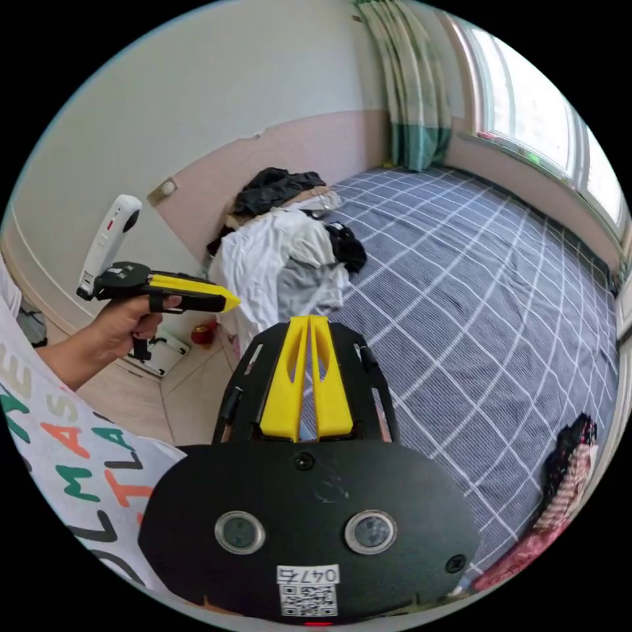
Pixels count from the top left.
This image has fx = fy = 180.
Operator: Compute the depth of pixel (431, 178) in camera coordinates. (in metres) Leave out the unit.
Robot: 1.084
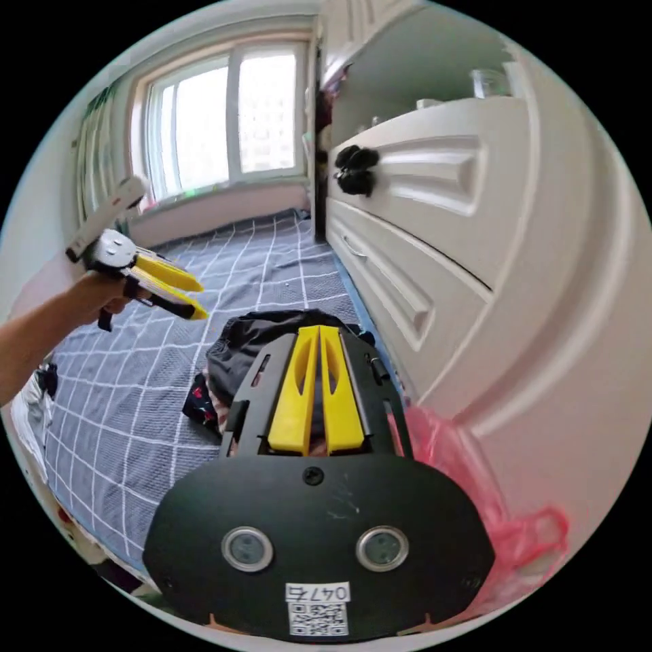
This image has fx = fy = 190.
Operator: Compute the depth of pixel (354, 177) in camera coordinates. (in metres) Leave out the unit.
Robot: 0.406
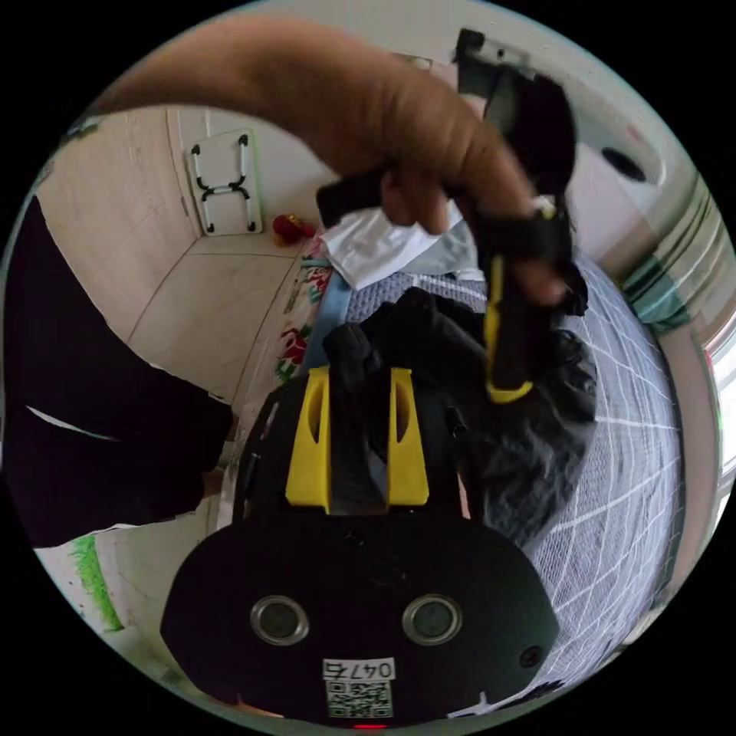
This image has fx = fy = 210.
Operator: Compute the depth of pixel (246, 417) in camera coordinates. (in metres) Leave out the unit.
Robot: 0.229
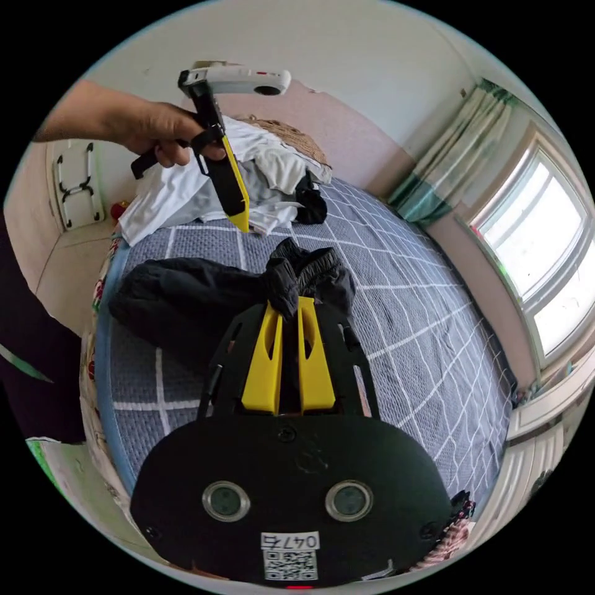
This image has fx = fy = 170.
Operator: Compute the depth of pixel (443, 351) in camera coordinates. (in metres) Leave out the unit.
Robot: 0.558
